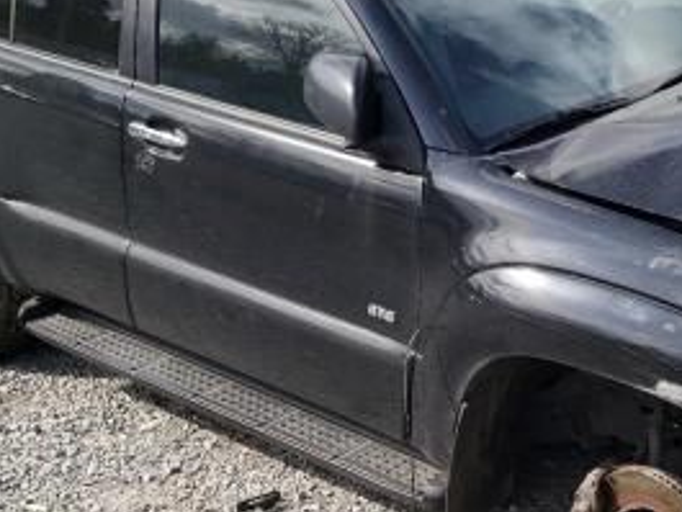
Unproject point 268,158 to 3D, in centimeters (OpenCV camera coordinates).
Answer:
(-20, -28, 379)

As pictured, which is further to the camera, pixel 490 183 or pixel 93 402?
pixel 93 402

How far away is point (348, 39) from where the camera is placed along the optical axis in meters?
3.64

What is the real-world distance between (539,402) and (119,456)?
60.8 inches

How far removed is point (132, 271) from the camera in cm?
432

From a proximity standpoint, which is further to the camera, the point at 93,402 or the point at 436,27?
the point at 93,402

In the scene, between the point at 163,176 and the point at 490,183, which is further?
the point at 163,176

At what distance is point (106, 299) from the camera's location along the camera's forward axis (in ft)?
14.7

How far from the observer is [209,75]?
4.01 m

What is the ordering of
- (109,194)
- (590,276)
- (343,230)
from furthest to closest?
(109,194)
(343,230)
(590,276)

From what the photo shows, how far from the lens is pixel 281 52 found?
3.84 m

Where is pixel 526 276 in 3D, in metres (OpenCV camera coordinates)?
(0.45, 0.05, 3.18)

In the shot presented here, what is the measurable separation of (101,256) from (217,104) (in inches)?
29.3

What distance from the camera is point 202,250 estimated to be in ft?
13.3

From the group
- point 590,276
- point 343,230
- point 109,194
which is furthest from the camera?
point 109,194

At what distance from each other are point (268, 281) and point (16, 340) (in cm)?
168

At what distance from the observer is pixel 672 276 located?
116 inches

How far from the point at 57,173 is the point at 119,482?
1.04 meters

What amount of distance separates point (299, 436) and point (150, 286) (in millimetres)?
750

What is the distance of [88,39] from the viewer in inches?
174

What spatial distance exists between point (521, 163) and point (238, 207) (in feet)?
3.07

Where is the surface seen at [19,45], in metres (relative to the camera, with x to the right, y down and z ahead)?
(-1.09, -0.72, 4.67)

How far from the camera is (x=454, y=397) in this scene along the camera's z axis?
3.43m
